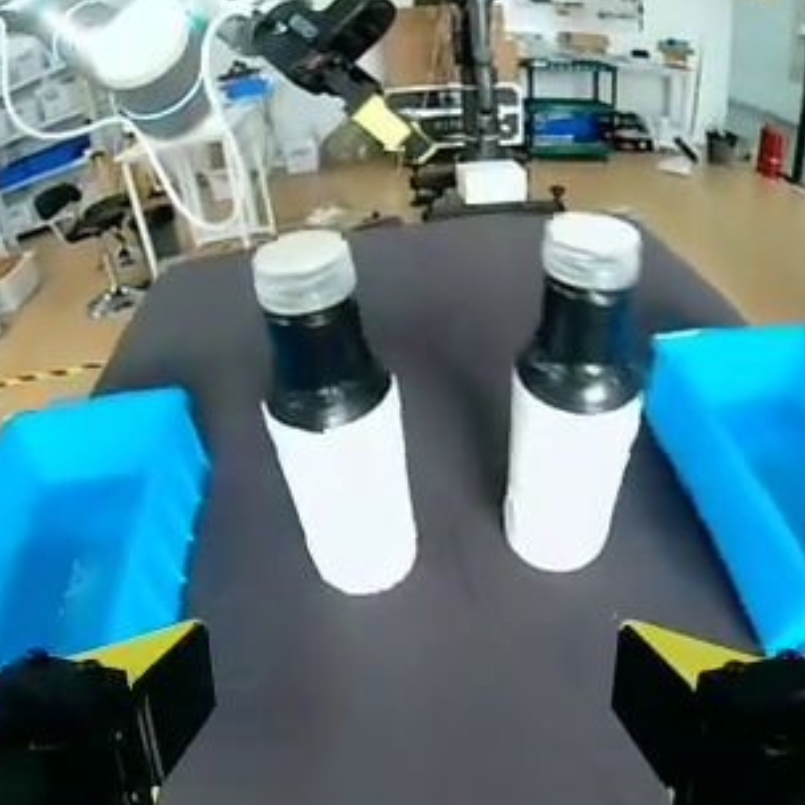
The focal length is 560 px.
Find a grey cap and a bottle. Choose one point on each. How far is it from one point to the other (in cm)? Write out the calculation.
Grey cap: at (300, 274), depth ≈ 19.7 cm
Bottle: at (329, 406), depth ≈ 22.9 cm
Offset in the image plane ≈ 4.8 cm
Depth offset = 22.9 − 19.7 = 3.2 cm
Straight-line distance = √(offset in the image plane² + depth offset²) = √(4.8² + 3.2²) = 5.8 cm
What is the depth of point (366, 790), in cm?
23.2
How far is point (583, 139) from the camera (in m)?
3.612
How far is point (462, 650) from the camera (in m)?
0.289
